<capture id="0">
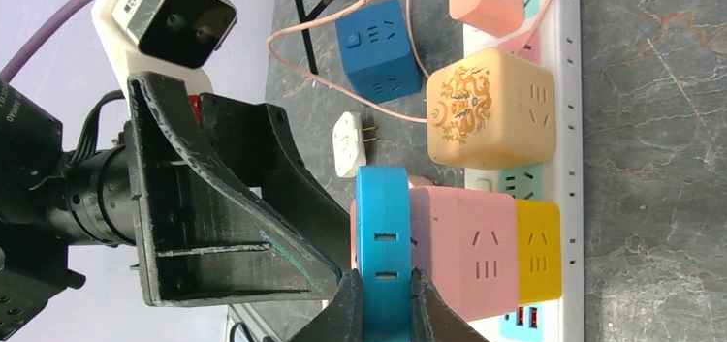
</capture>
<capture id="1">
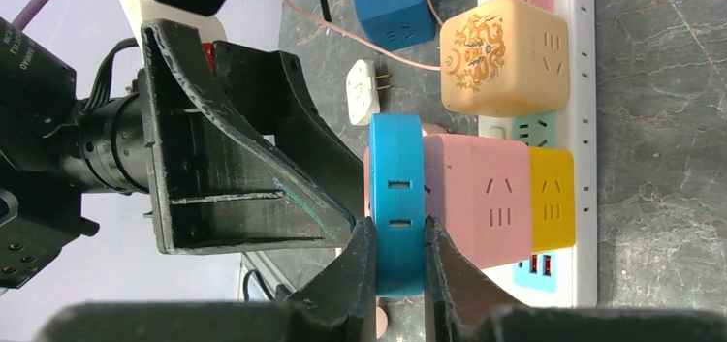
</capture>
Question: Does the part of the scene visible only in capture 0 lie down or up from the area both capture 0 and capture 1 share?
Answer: Up.

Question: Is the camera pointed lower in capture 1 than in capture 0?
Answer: Yes.

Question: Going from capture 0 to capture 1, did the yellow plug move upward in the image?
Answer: Yes.

